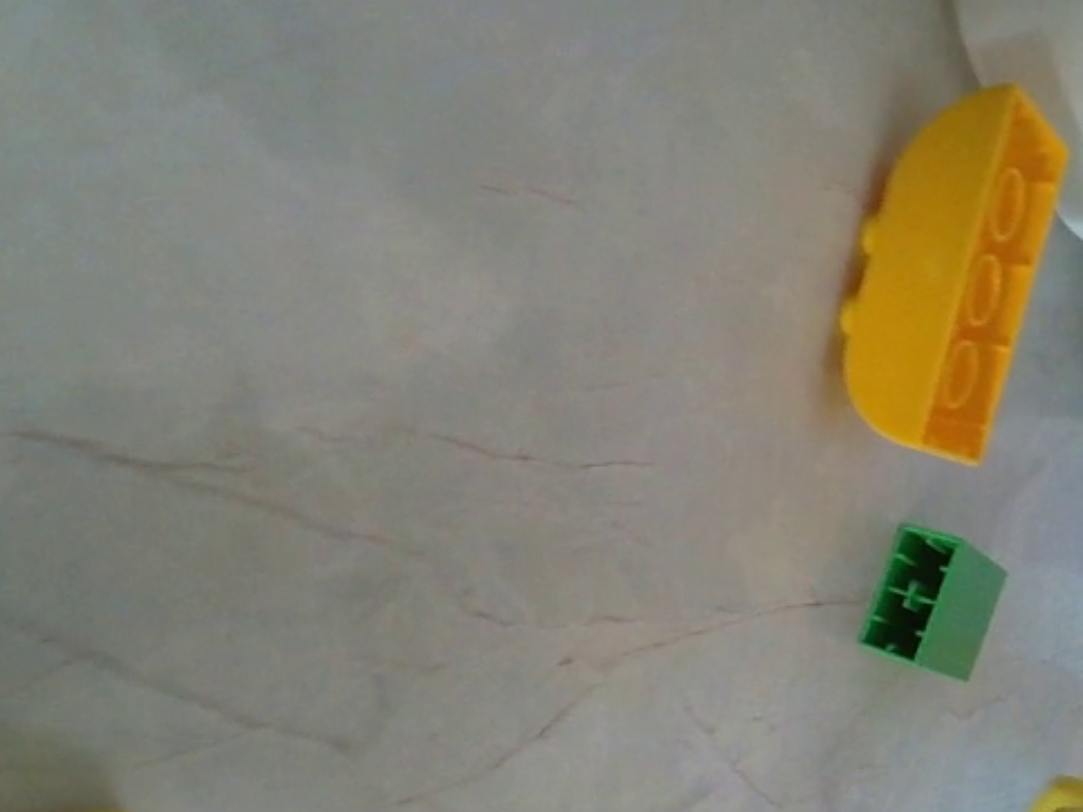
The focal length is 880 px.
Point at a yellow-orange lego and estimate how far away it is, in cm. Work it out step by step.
Position in the image: (954, 236)
Edge pixels: (894, 440), (996, 89)
Size in pixels = √((996 − 894)² + (440 − 89)²) = 366 px
Physical size ≈ 6.2 cm
Distance = focal length × physical size ÷ size in pixels = 880 × 6.2 ÷ 366 = 14.9 cm
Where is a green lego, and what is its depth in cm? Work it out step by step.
Position in the image: (936, 602)
Edge pixels: (912, 663), (957, 538)
Size in pixels = √((957 − 912)² + (663 − 538)²) = 133 px
Physical size ≈ 3.1 cm
Distance = focal length × physical size ÷ size in pixels = 880 × 3.1 ÷ 133 = 20.5 cm
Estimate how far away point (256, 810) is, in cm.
10.6
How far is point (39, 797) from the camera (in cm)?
8.8
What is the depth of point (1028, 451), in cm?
26.2
